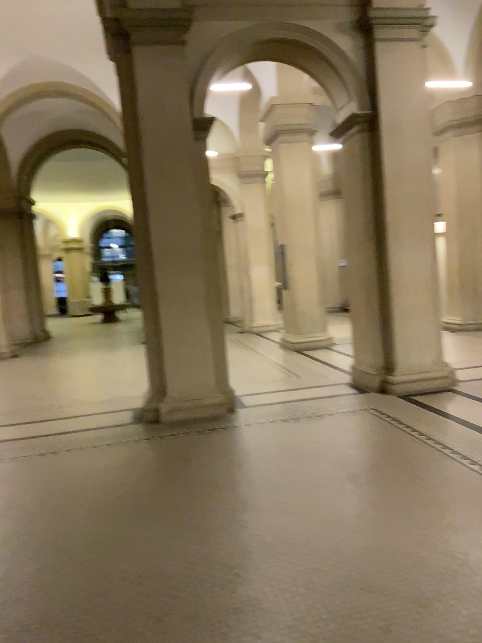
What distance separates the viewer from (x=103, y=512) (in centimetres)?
354

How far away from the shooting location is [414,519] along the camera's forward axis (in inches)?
121

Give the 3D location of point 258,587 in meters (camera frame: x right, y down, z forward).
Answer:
(0.09, 1.29, 2.54)

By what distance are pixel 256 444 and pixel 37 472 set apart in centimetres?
185

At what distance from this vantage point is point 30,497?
3.92 meters

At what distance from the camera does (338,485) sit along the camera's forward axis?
3664 mm

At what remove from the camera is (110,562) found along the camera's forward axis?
2.87 m

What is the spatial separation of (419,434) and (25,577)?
10.6 feet

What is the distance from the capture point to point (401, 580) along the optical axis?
249 cm

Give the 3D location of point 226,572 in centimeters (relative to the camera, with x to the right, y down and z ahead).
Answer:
(-7, 130, 269)

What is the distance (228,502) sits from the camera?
353 centimetres

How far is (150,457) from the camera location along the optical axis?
4.58m

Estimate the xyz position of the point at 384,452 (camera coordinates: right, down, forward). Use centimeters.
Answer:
(114, 109, 424)

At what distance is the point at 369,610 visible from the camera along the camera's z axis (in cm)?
229
